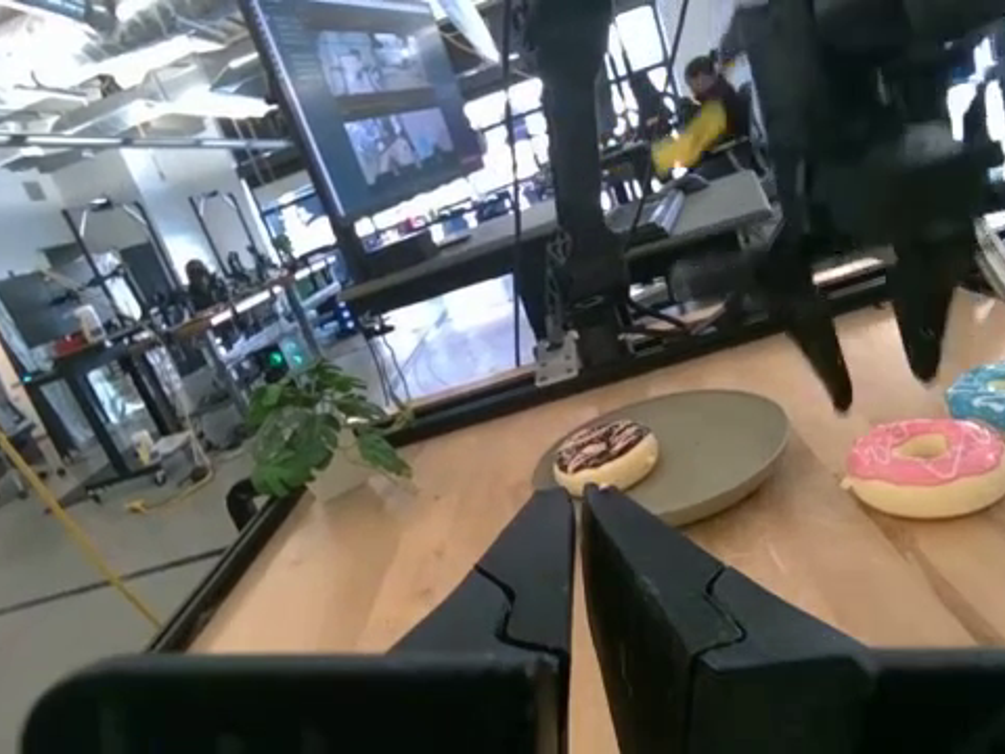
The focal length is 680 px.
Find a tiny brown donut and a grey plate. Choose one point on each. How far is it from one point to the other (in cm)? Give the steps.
Tiny brown donut: pixel (610, 451), depth ~ 52.4 cm
Grey plate: pixel (721, 428), depth ~ 53.5 cm
Gap in the image plane ~ 9.1 cm
Depth gap = 53.5 - 52.4 = 1.1 cm
Total distance = sqrt(gap in the image plane**2 + depth gap**2) = sqrt(9.1**2 + 1.1**2) = 9.2 cm
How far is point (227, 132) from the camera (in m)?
4.482
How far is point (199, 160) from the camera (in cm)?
435.9
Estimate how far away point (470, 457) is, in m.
0.680
